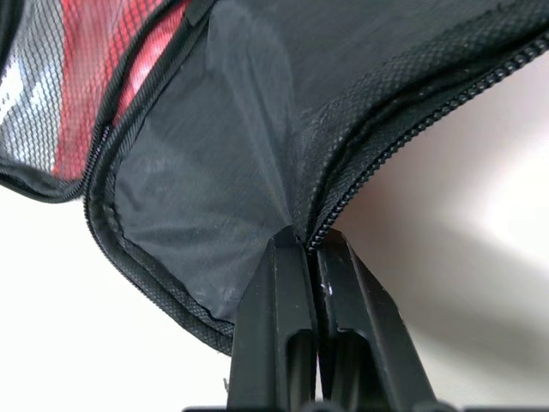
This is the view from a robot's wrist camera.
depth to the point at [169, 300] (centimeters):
12.2
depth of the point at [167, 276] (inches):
5.0
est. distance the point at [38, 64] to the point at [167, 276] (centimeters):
14.6
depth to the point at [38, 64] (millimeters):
182
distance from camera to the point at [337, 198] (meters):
0.074
